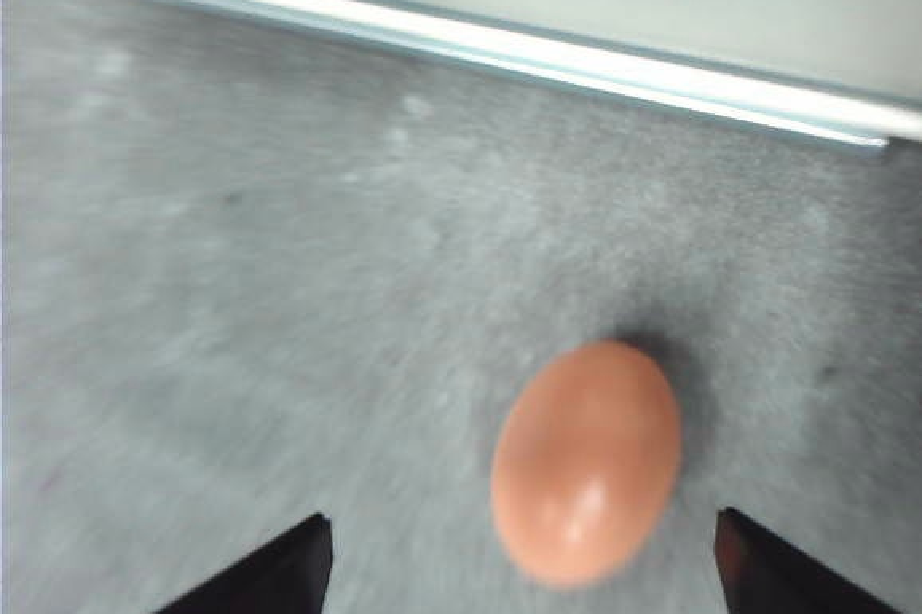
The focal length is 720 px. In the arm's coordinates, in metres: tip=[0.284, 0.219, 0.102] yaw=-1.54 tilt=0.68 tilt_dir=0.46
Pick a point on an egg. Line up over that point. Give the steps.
Egg: at (586, 460)
Where the gripper would land: (581, 534)
Offset right in the image ~ 0.002 m
Offset up in the image ~ 0.017 m
Image right, in the arm's axes = (cos(yaw), sin(yaw)) = (cos(-1.54), sin(-1.54)) = (0.031, -1.000)
Image up, in the arm's axes = (-sin(yaw), cos(yaw)) = (1.000, 0.031)
Move = offset right * image right + offset up * image up = 0.002 * (0.031, -1.000) + 0.017 * (1.000, 0.031) = (0.017, -0.001) m
New position = tip + move = (0.284, 0.219) + (0.017, -0.001) = (0.301, 0.218) m
Length of the move = sqrt(0.017**2 + (-0.001)**2) = 0.017 m
Lined up already (within 0.02 m)? 0.017 < 0.02, so yes
